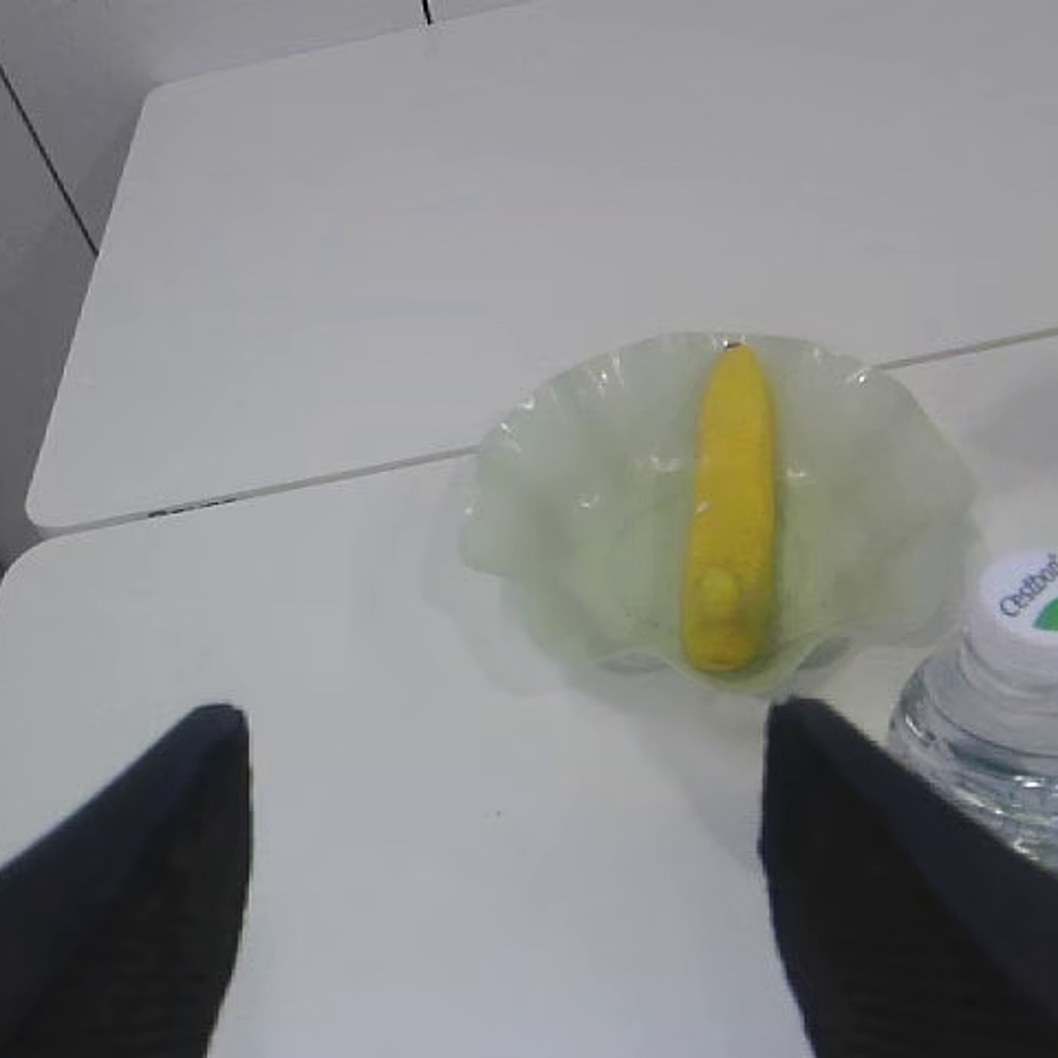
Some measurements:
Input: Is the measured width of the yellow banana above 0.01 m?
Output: yep
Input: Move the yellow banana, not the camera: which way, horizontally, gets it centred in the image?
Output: left
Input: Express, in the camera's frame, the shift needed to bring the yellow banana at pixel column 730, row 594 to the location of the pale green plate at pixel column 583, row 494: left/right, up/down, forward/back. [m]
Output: 0.039 m left / 0.036 m up / 0.152 m forward
